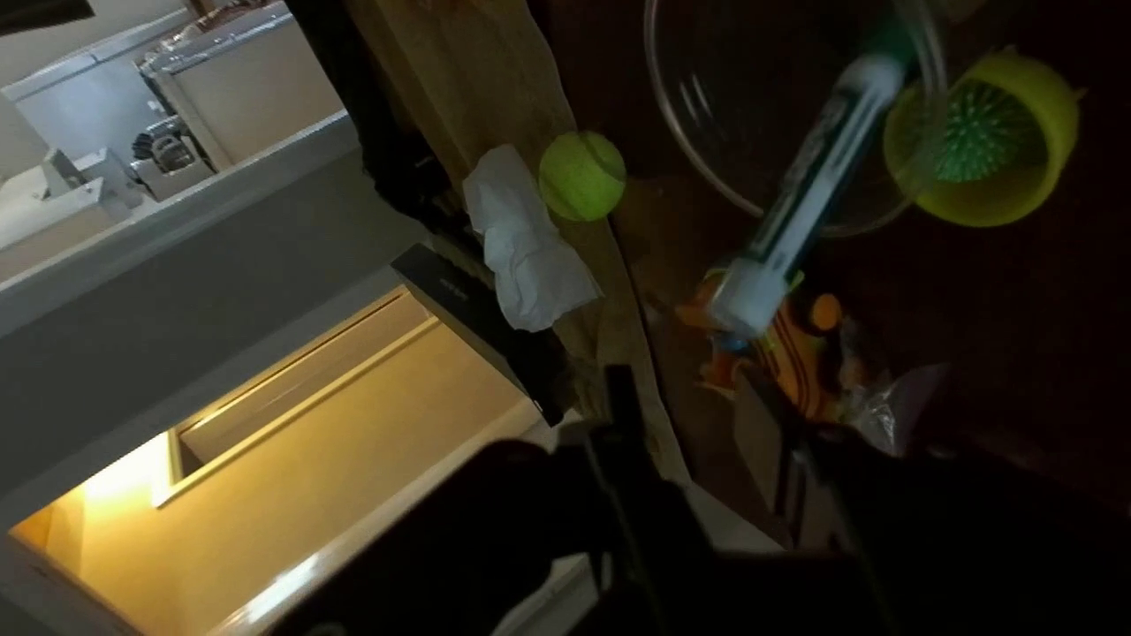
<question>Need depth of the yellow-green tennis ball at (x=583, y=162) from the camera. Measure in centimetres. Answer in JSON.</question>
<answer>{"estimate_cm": 44.0}</answer>
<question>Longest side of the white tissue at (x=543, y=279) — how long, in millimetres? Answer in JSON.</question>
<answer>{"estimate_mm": 158}</answer>
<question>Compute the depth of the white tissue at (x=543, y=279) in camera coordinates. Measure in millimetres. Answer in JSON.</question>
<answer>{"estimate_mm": 613}</answer>
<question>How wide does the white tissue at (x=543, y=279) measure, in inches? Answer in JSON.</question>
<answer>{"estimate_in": 2.9}</answer>
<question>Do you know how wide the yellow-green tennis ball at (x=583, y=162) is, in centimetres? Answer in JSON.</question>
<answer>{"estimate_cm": 6.1}</answer>
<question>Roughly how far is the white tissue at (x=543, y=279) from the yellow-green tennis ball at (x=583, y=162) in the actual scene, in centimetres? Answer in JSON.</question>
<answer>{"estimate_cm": 18.9}</answer>
